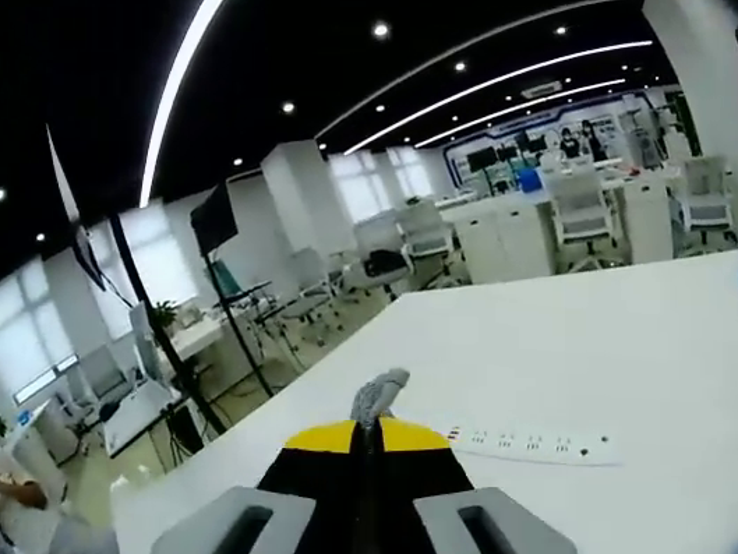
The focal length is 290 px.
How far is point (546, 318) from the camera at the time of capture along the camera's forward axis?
57.5 cm

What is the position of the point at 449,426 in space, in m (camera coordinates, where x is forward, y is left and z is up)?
(0.408, -0.129, -0.232)

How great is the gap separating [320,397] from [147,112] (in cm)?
324.7

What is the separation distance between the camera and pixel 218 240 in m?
1.694

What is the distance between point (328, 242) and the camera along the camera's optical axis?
4.507m

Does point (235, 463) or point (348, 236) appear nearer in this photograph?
point (235, 463)

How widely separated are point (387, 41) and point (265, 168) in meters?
2.890

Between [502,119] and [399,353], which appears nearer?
[399,353]

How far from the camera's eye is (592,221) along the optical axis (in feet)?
5.954

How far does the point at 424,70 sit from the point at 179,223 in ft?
14.688

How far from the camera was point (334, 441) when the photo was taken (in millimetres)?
86

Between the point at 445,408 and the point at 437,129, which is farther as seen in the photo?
the point at 437,129

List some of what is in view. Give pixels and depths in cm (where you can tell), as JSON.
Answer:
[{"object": "white power strip", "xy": [532, 447], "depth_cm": 30.0}, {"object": "gray towel", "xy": [378, 385]}]

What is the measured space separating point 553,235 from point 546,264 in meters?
0.383

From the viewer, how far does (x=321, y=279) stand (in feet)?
11.536

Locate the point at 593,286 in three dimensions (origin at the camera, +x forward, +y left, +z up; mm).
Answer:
(594, -574, -19)

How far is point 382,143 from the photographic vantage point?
18.444 ft

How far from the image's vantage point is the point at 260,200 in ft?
16.077
